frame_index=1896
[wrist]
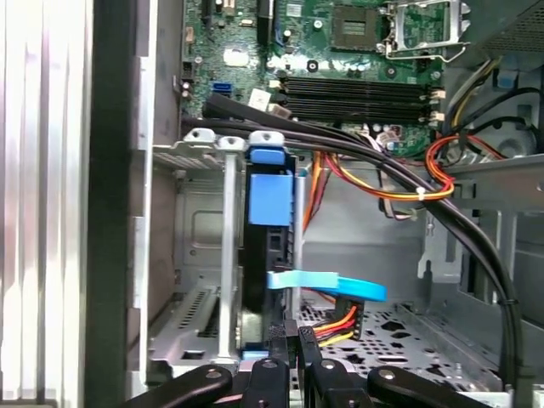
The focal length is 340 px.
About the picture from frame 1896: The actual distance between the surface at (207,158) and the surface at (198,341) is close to 11 cm.
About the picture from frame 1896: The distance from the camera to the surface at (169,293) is 29 cm.
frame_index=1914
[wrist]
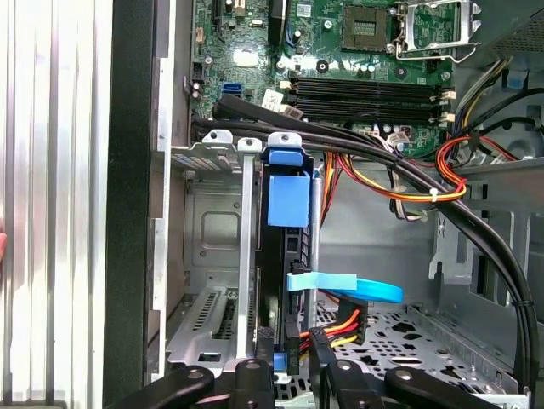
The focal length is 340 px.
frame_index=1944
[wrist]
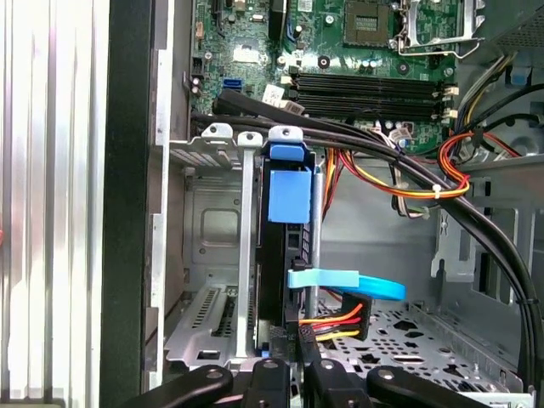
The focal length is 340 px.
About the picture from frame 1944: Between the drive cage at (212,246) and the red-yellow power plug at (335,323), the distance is 17 cm.
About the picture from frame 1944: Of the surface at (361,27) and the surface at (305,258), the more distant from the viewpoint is the surface at (361,27).
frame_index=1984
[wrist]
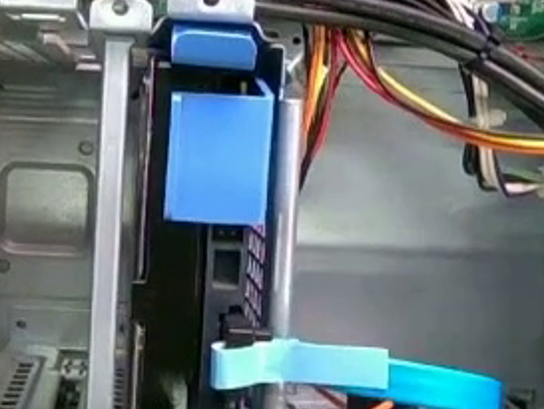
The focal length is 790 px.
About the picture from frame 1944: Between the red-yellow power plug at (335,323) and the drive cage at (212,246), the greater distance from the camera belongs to the drive cage.
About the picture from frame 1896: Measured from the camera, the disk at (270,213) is 17 cm away.
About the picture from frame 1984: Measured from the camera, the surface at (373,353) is 16 cm away.
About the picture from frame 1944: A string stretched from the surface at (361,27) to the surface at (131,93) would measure 24 cm.
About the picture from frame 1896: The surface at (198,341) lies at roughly 20 cm from the camera.
